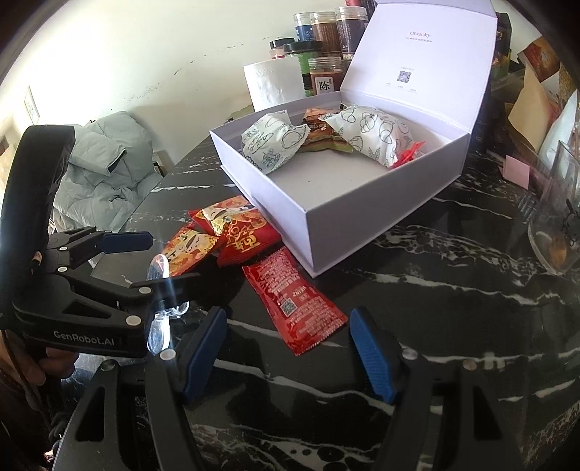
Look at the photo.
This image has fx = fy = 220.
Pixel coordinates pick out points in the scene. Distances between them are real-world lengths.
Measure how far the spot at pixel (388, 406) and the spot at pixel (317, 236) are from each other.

109 mm

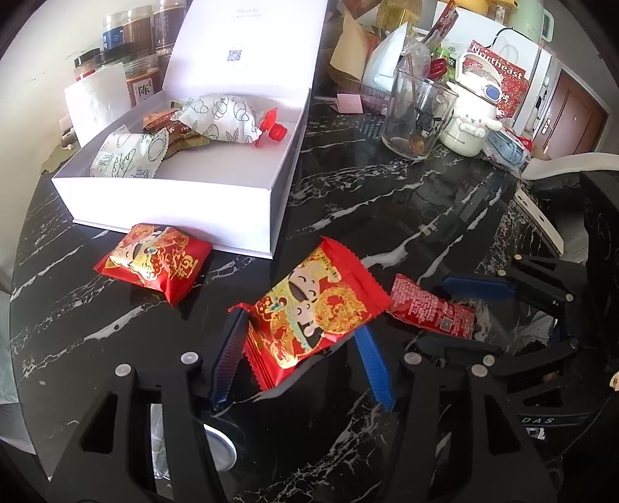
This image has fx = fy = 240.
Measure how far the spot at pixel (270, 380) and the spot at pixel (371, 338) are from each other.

60 mm

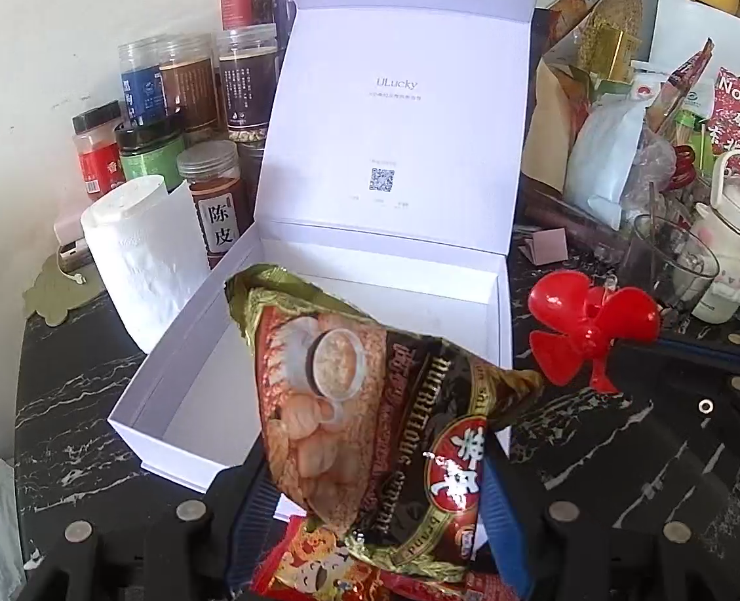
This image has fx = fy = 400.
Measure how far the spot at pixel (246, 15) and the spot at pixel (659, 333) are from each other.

466 mm

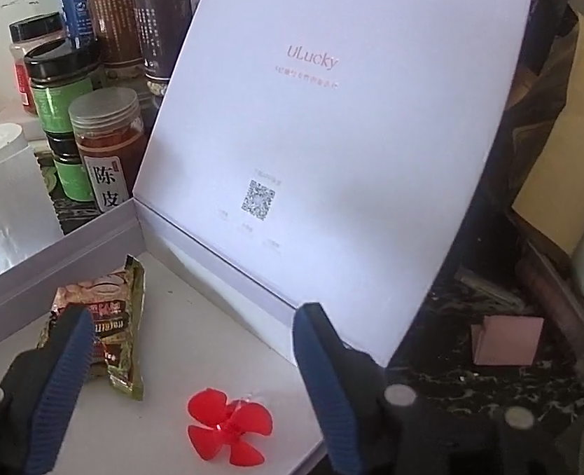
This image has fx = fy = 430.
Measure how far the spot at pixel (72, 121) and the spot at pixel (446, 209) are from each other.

280 mm

